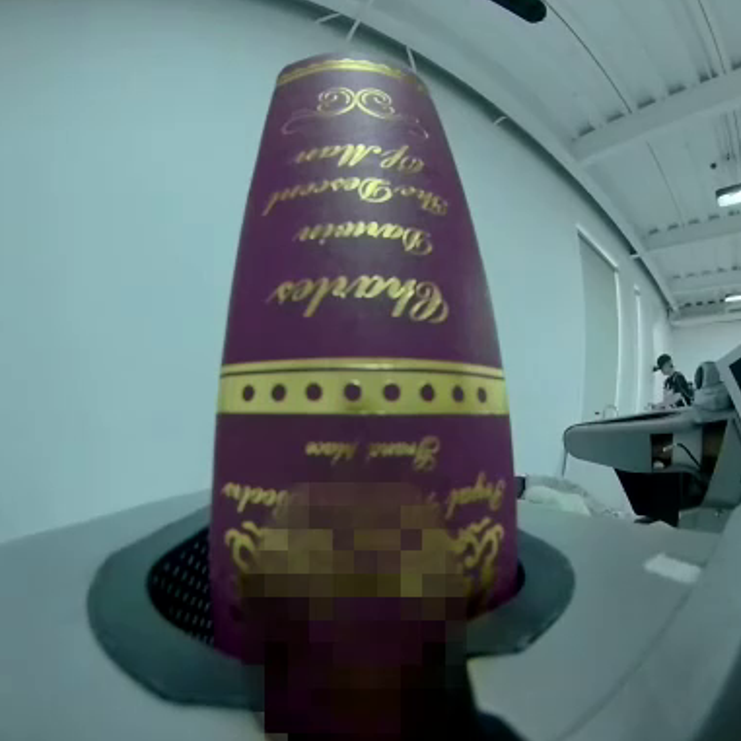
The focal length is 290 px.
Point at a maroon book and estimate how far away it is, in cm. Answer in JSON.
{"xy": [362, 366], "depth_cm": 6.0}
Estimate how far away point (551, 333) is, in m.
1.391
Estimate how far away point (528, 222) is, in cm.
137.0
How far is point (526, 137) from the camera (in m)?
1.469
